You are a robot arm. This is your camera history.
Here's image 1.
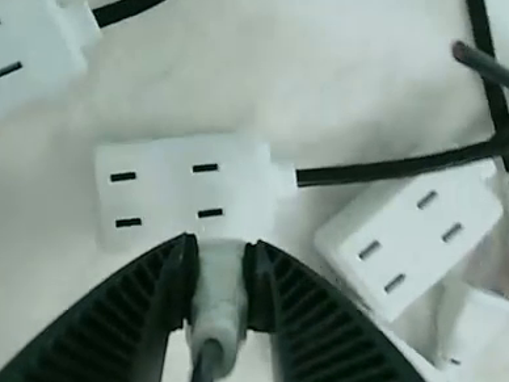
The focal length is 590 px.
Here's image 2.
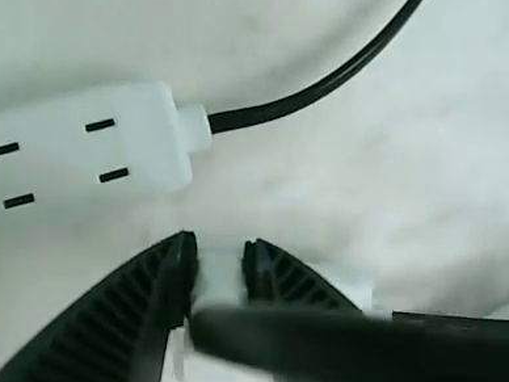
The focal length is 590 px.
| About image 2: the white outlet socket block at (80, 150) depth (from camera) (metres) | 0.130 |
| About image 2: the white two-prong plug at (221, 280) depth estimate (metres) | 0.125 |
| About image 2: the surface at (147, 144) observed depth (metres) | 0.134 |
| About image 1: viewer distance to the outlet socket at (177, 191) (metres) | 0.156 |
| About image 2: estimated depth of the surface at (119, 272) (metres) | 0.118 |
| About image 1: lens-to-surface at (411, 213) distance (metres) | 0.166 |
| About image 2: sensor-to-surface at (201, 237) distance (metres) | 0.156 |
